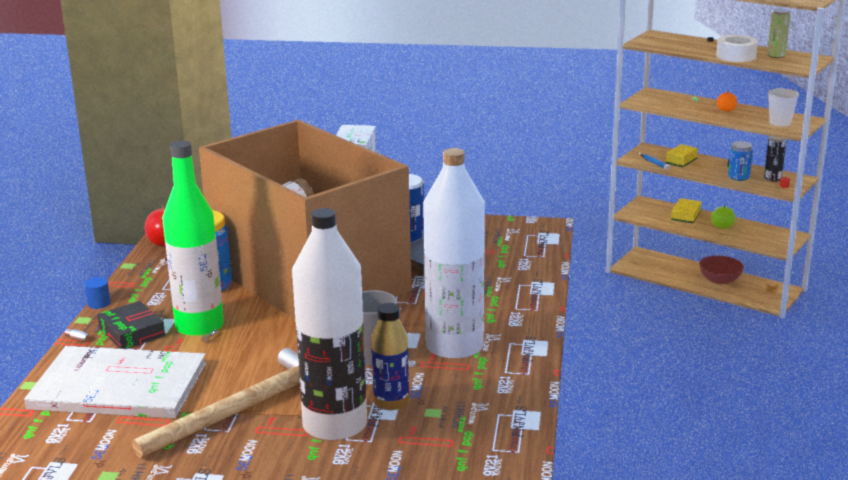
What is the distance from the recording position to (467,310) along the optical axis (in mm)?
1784

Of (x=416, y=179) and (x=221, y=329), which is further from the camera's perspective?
(x=416, y=179)

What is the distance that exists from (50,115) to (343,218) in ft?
13.03

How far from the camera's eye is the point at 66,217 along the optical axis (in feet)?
14.58

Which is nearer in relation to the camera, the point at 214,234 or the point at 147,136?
the point at 214,234

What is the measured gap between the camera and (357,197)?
1.87 meters

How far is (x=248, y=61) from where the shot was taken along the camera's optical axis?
6.19 m

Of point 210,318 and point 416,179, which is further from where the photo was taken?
point 416,179

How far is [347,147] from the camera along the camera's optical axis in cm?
202.0

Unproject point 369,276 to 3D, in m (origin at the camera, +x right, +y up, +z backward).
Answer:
(-0.087, -0.058, -1.938)

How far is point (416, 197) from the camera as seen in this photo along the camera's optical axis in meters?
2.11

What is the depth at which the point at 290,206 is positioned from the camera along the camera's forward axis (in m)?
1.84

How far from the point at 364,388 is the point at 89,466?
37.0 centimetres

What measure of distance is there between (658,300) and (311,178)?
1927 millimetres

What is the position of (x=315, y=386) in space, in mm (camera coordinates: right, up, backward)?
(-142, -191, -1593)

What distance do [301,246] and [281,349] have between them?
158 millimetres

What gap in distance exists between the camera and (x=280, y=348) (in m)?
1.84

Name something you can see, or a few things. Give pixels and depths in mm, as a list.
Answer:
- box (131, 325): 1863 mm
